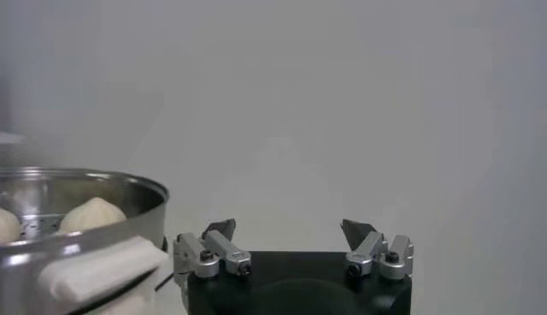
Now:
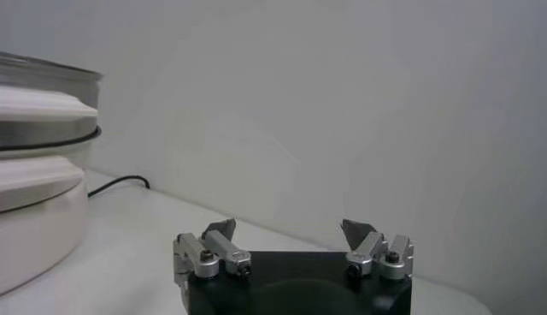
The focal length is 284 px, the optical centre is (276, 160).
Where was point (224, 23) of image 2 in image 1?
[273, 109]
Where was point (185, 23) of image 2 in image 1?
[237, 111]
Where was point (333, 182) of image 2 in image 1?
hidden
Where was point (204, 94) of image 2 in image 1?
[258, 178]
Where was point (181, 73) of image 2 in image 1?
[235, 157]
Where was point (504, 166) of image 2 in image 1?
out of view
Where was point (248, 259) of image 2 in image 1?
on the gripper
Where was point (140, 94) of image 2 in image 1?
[197, 178]
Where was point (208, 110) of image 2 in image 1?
[262, 194]
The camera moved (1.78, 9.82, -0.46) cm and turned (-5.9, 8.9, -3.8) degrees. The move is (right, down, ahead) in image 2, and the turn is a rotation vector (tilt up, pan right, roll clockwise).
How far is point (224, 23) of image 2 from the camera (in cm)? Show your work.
In image 1: (273, 109)
Lens distortion: small
Corrected for the turn = (273, 109) rotated by (5.9, -8.9, 3.8) degrees = (232, 76)
Disparity in y = 76 − 23 = 53 px
Pixels from centre = 76 − 160 = -84 px
Depth = (focal length × move down − pixels from centre × move ahead) / disparity = (284 × 9.82 − (-84) × (-0.46)) / 53 = (2788.88 − 38.64) / 53 = 2750.24 / 53 = 51.9 cm
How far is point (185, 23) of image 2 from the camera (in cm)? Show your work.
In image 1: (237, 111)
Lens distortion: small
Corrected for the turn = (237, 111) rotated by (5.9, -8.9, 3.8) degrees = (194, 74)
Disparity in y = 74 − 23 = 51 px
Pixels from centre = 74 − 160 = -86 px
Depth = (focal length × move down − pixels from centre × move ahead) / disparity = (284 × 9.82 − (-86) × (-0.46)) / 51 = (2788.88 − 39.56) / 51 = 2749.32 / 51 = 53.9 cm
